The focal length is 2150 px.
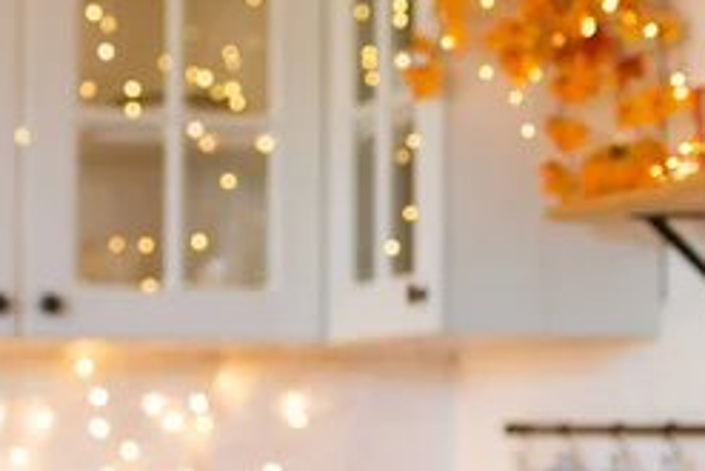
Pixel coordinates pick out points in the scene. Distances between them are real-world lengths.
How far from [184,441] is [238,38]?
685 mm

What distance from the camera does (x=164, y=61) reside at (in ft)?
10.7

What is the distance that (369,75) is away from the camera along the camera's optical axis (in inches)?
126

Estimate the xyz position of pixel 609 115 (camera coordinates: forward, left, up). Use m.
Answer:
(3.04, -0.36, 0.17)

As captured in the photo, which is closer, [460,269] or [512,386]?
[460,269]

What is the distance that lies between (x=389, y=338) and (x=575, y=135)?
15.4 inches

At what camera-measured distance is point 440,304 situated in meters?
2.92

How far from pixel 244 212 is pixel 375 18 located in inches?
14.3

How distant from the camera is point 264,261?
10.8 feet

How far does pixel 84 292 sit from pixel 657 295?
836mm

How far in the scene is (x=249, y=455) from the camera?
11.7ft

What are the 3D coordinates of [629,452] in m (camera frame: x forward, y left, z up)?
(3.09, -0.40, -0.31)

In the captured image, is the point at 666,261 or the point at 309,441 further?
the point at 309,441

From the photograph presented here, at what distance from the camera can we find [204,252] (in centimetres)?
327

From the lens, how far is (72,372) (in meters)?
3.50

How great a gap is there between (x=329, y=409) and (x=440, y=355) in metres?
0.22

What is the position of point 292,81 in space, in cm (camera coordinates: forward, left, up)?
(333, 9, 24)

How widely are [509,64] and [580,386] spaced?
1.85 feet

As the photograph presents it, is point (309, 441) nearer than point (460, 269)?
No

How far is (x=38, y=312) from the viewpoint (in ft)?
10.3

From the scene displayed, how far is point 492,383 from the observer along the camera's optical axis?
139 inches
